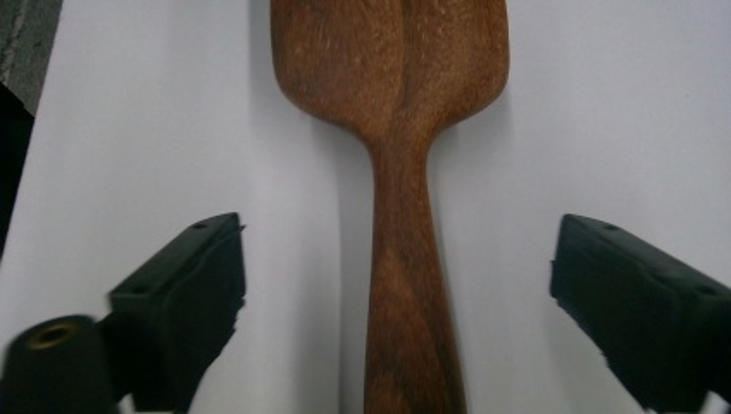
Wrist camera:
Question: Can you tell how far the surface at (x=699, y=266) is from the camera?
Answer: About 0.141 m.

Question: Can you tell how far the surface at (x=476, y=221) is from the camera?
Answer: About 0.144 m.

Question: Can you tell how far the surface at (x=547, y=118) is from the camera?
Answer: About 0.158 m.

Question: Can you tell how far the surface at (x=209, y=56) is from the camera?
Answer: About 0.163 m.

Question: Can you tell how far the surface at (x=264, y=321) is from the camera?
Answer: About 0.132 m.

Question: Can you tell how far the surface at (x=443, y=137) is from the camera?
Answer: About 0.154 m.

